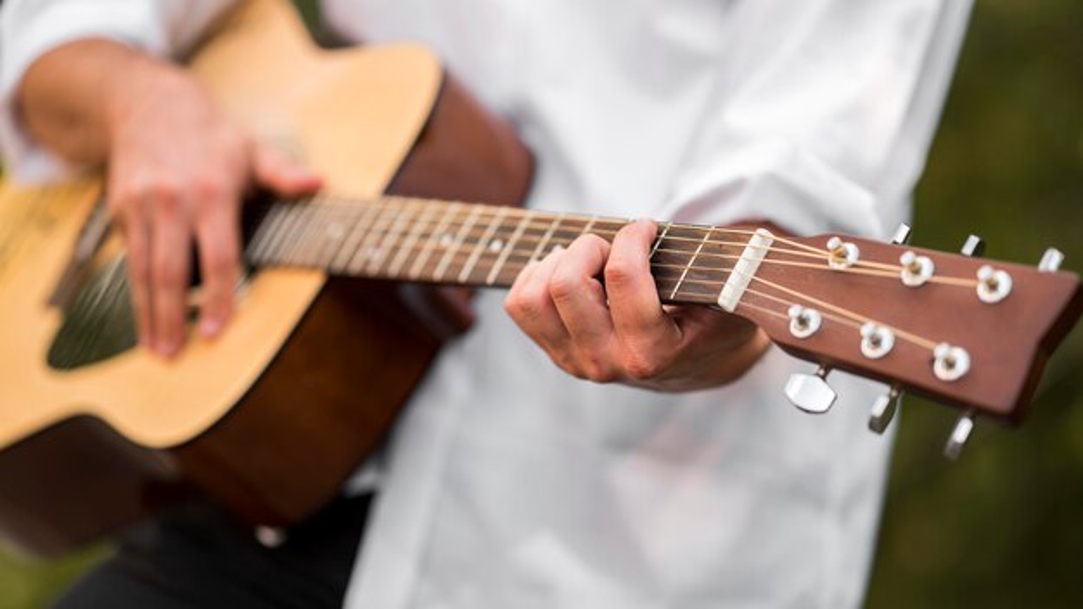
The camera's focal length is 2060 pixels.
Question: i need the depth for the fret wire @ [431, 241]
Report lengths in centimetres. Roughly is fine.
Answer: About 123 cm.

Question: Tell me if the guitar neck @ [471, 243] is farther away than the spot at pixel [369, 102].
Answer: No

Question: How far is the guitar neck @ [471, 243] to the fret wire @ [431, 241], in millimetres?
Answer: ~38 mm

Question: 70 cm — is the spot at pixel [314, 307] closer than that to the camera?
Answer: No

